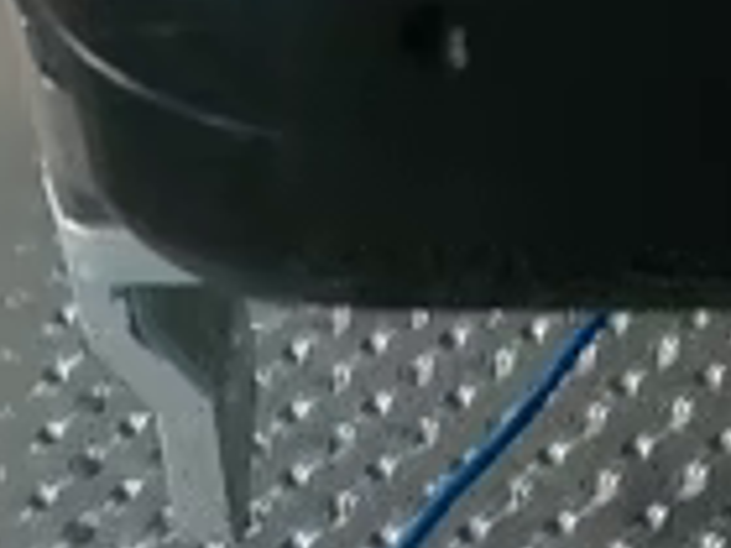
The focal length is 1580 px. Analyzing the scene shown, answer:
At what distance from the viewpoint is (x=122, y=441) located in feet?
1.26

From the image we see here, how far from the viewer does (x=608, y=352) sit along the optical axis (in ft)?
1.27

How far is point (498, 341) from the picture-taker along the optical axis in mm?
394

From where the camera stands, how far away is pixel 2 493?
377mm

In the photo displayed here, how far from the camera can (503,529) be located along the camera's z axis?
13.91 inches

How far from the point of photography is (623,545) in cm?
34.7
